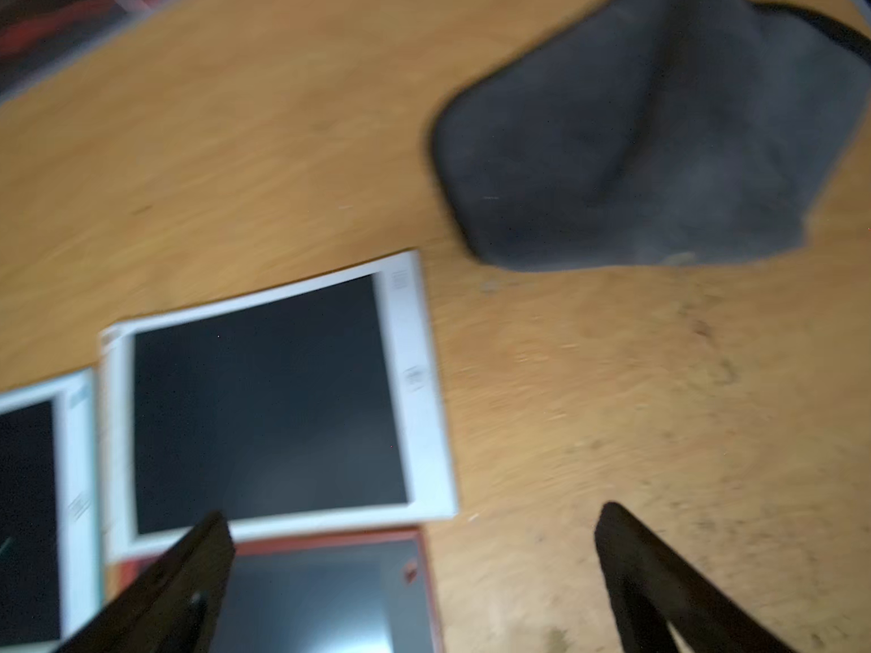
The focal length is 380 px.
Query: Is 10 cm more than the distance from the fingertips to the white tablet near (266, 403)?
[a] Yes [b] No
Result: [b]
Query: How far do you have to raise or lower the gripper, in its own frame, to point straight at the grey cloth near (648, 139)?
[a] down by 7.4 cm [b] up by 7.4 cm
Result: [b]
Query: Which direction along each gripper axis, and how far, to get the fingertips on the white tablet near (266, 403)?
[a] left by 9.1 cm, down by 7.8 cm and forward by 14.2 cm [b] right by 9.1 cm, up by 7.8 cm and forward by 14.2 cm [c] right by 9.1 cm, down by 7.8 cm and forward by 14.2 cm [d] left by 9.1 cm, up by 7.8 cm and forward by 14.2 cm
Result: [a]
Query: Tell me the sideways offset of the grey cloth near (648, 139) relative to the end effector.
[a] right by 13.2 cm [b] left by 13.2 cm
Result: [a]
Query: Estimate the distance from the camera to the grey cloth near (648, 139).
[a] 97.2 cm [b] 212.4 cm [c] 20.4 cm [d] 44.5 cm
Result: [c]
